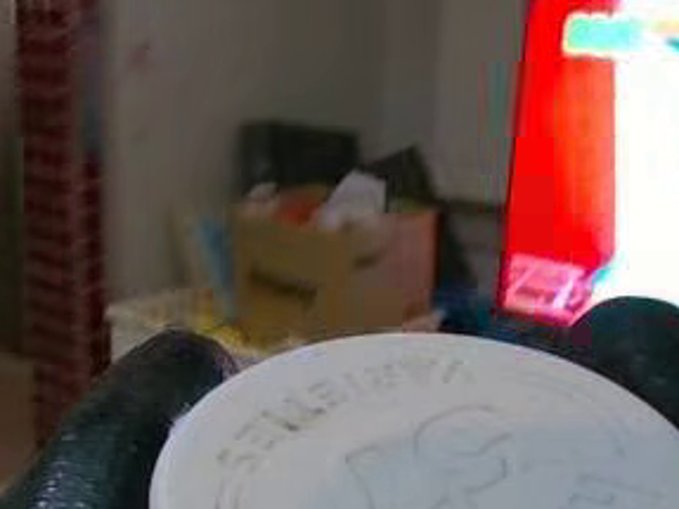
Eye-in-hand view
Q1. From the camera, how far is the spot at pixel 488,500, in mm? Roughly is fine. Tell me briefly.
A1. The spot at pixel 488,500 sits about 60 millimetres away.

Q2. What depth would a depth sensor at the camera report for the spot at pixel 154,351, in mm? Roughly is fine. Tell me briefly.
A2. About 91 millimetres from the camera.

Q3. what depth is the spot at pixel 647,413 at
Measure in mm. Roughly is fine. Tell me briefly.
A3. I'd estimate 68 millimetres.

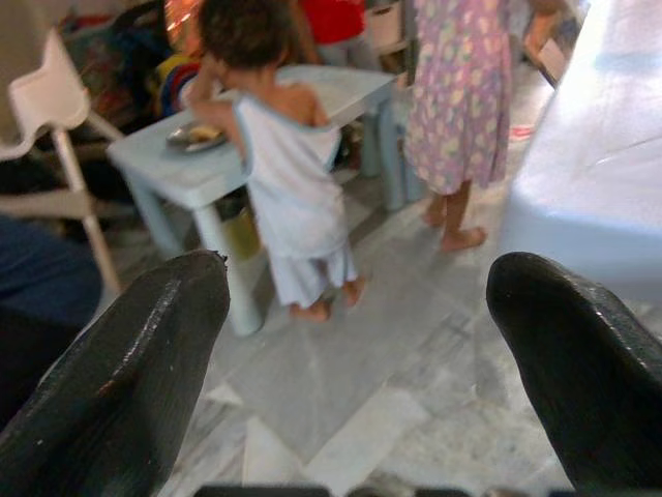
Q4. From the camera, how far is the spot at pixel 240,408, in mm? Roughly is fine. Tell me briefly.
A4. The spot at pixel 240,408 sits about 979 millimetres away.

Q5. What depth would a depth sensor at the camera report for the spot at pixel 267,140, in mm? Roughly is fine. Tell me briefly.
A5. About 816 millimetres from the camera.

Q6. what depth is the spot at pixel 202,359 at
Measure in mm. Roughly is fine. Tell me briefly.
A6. I'd estimate 89 millimetres.

